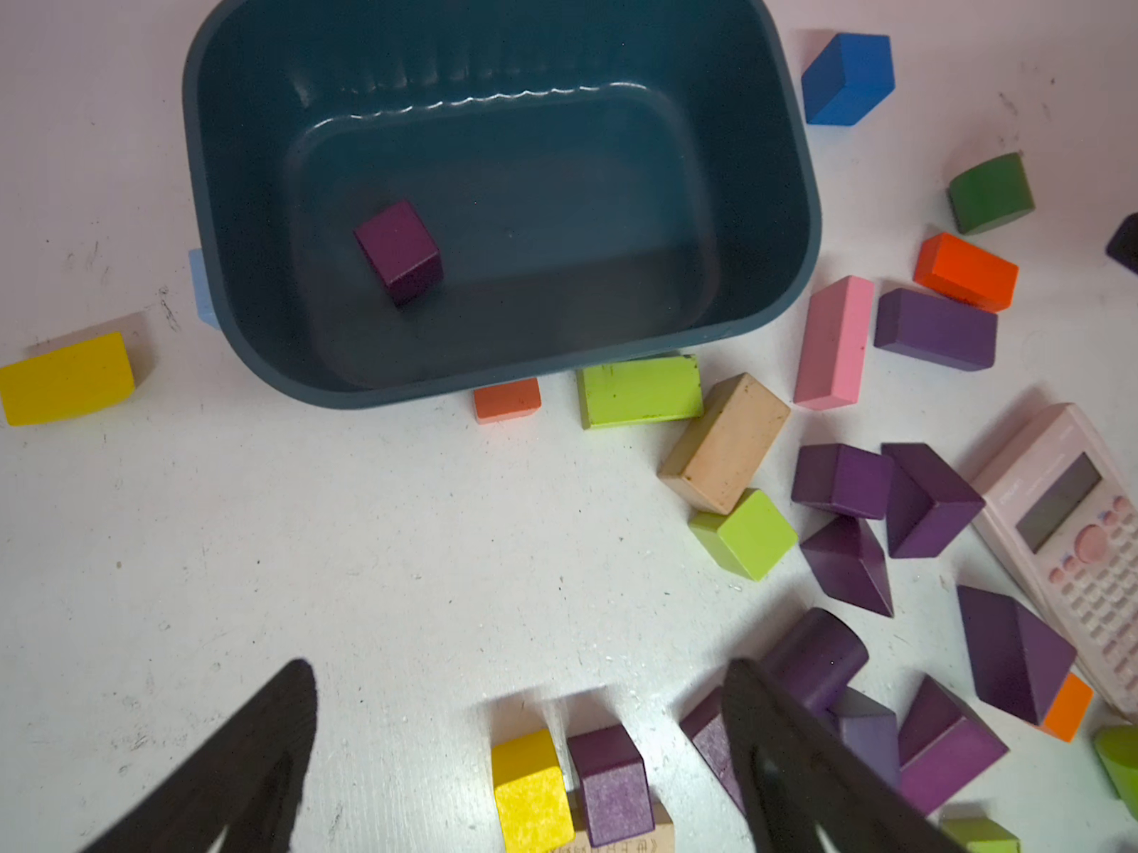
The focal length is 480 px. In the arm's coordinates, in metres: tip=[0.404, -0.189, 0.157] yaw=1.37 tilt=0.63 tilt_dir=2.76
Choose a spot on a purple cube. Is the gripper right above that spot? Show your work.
Purple cube: at (611, 782)
Spot straight below the gripper: (482, 575)
Offset right in the image: about 0.054 m
Offset up in the image: about -0.078 m
Image right, in the arm's axes = (cos(yaw), sin(yaw)) = (cos(1.37), sin(1.37)) = (0.199, 0.980)
Image up, in the arm's axes = (-sin(yaw), cos(yaw)) = (-0.980, 0.199)
Move = offset right * image right + offset up * image up = 0.054 * (0.199, 0.980) + (-0.078) * (-0.980, 0.199) = (0.087, 0.037) m
New position = tip + move = (0.404, -0.189) + (0.087, 0.037) = (0.491, -0.152) m
Length of the move = sqrt(0.087^2 + 0.037^2) = 0.095 m
Lined up (within 0.02 m)? 0.095 >= 0.02, so no
